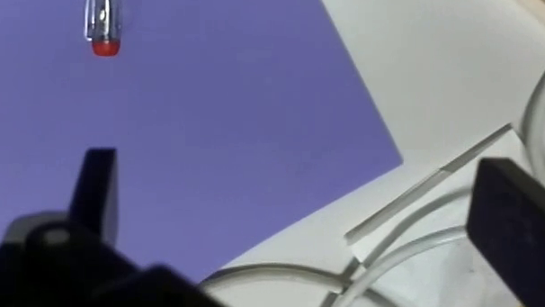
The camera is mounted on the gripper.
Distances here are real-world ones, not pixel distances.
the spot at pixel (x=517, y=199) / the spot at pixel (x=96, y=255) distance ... 9.0 cm
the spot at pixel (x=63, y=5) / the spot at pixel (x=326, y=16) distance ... 14.5 cm
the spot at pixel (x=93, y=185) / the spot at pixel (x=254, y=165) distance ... 27.3 cm
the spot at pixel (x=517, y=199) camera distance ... 15.0 cm
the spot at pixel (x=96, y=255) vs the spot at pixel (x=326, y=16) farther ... the spot at pixel (x=326, y=16)
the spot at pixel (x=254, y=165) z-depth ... 40.4 cm
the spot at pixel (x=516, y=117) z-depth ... 43.1 cm
